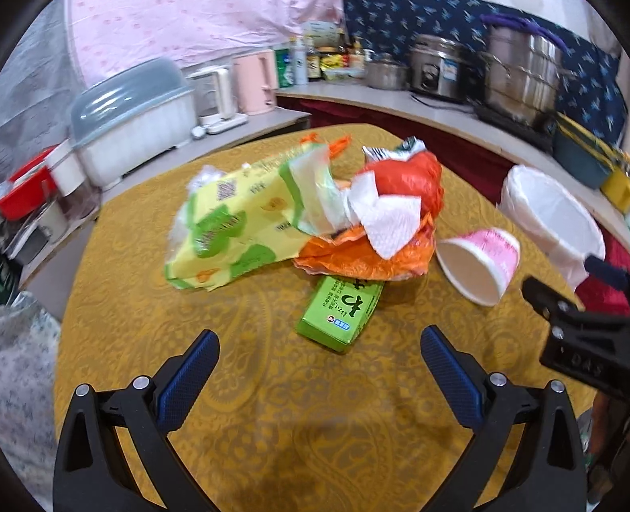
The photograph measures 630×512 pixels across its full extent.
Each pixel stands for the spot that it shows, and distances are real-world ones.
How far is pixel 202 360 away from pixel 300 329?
0.349 feet

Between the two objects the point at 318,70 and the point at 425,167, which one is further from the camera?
the point at 318,70

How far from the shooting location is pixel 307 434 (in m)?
0.14

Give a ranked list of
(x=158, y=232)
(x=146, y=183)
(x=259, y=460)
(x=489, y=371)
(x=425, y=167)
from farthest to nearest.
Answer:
(x=146, y=183)
(x=158, y=232)
(x=425, y=167)
(x=489, y=371)
(x=259, y=460)

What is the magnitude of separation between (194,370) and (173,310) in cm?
17.2

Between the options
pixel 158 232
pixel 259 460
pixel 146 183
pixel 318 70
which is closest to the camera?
pixel 259 460

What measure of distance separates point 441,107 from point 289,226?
726 millimetres

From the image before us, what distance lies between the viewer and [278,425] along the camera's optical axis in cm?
15.0

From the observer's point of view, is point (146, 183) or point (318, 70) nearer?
point (146, 183)

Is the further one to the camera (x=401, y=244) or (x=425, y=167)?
(x=425, y=167)

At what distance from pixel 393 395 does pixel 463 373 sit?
0.11 m

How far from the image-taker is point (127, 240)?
30.5 cm

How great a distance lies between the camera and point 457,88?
24.80 inches

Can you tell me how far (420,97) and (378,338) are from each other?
0.88 m

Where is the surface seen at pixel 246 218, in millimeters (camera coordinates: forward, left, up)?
(180, 52, 29)

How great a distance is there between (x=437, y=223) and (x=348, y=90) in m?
0.74

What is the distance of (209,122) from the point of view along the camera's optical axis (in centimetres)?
65.8

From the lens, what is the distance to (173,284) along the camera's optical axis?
19.5 cm

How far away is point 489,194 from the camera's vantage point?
0.56m

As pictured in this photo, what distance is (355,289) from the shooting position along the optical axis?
0.20m

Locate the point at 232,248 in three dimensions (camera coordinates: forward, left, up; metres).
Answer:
(0.202, 0.070, 0.006)

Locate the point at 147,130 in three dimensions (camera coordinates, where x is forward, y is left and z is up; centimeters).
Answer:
(49.4, 45.9, 34.3)

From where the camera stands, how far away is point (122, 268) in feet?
0.88
